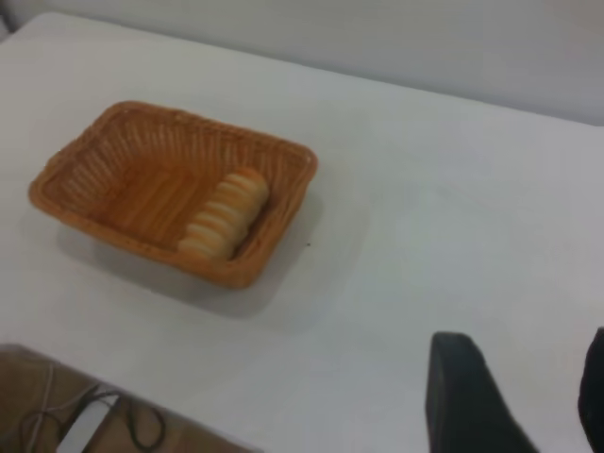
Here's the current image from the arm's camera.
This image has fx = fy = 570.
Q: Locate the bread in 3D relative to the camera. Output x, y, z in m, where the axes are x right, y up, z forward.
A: (-0.091, 0.000, 0.634)
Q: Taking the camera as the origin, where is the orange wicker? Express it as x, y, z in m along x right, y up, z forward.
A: (-0.225, 0.064, 0.770)
